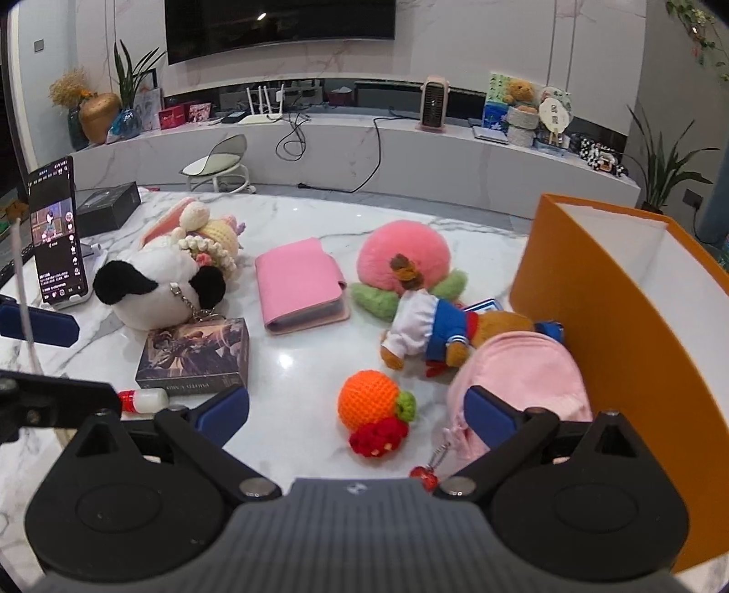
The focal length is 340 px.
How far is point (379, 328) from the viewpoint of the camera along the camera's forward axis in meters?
0.292

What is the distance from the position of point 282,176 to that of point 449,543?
64.01 inches

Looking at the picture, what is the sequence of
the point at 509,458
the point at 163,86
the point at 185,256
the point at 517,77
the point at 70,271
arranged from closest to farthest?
the point at 509,458 < the point at 185,256 < the point at 70,271 < the point at 517,77 < the point at 163,86

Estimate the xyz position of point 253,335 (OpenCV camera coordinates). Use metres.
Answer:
(-0.090, 0.024, 0.283)

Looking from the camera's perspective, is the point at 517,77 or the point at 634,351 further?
the point at 517,77

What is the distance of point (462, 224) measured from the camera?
1.430 ft

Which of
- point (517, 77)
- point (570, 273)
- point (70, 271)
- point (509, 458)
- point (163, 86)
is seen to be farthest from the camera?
point (163, 86)

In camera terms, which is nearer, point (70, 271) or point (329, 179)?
point (70, 271)

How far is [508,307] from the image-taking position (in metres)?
0.316

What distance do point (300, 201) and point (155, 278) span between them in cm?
29.3

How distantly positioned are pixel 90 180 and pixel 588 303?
2.700 m

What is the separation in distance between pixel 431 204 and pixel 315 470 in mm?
1351

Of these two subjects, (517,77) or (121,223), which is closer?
(121,223)

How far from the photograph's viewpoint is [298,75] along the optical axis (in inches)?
54.22

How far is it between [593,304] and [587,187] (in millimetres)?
1383

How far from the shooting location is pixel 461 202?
138.9cm

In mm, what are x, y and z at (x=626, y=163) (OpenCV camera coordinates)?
(1365, -728, 1222)

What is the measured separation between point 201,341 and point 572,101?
5.699 feet

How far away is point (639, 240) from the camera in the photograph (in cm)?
28.2

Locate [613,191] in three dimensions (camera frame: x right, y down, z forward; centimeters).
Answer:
(112.6, -51.0, 113.9)

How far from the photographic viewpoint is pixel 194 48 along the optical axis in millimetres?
1230

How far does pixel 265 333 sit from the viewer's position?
0.285 metres

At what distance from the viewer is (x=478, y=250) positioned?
0.391 metres
